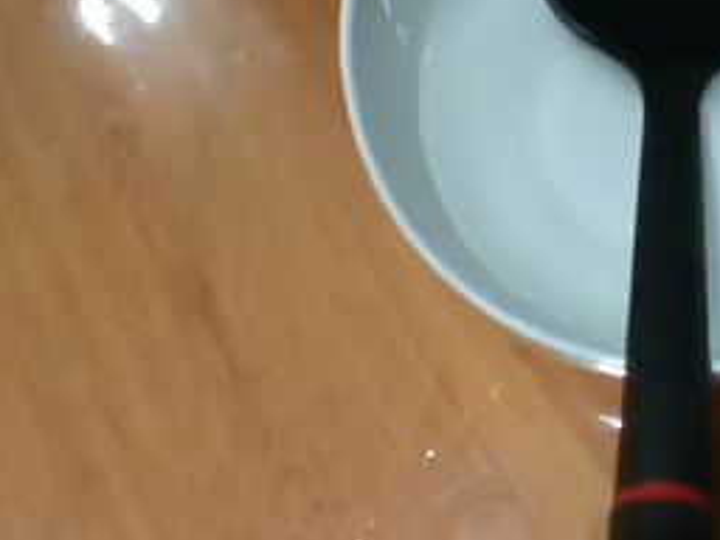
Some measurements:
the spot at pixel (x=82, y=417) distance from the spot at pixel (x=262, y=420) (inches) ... 2
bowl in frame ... True.
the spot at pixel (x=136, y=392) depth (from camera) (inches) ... 16
